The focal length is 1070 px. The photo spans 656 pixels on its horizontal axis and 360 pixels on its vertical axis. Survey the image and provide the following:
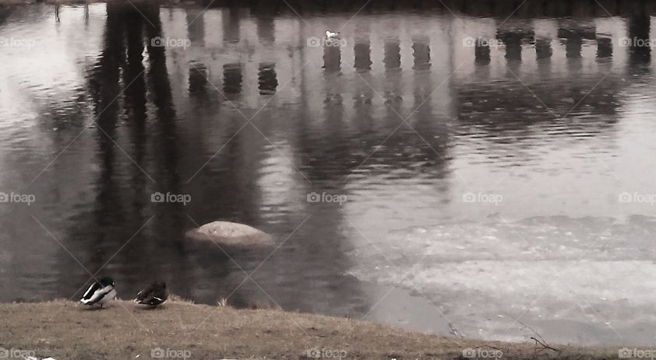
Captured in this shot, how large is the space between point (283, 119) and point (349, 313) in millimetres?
10565

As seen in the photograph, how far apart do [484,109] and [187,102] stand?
723 centimetres

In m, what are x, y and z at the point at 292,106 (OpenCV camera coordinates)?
(-0.84, -1.74, 25.34)

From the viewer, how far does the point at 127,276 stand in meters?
15.9

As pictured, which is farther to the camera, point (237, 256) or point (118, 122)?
point (118, 122)

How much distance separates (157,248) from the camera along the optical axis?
678 inches

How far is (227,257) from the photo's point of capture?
1661cm

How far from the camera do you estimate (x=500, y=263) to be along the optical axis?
16.0 m

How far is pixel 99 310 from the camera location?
517 inches

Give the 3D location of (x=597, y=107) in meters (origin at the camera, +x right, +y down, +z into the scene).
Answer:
(6.19, -1.66, 24.60)

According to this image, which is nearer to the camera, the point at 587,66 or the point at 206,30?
the point at 587,66

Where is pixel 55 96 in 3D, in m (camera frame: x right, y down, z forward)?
(-6.84, -2.11, 26.76)

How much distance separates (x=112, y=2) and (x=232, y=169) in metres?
19.8

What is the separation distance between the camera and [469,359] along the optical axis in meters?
10.2

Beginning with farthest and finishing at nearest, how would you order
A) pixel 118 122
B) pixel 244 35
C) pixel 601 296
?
pixel 244 35 → pixel 118 122 → pixel 601 296

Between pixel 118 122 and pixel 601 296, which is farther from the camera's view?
pixel 118 122

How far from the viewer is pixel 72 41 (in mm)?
32880

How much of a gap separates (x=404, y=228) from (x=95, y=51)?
54.1 feet

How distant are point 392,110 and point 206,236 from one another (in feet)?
28.4

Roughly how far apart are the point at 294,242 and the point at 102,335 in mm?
6085

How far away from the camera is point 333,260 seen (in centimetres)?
1647

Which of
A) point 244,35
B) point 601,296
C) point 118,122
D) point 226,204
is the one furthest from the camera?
point 244,35

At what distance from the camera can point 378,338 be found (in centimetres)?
1169
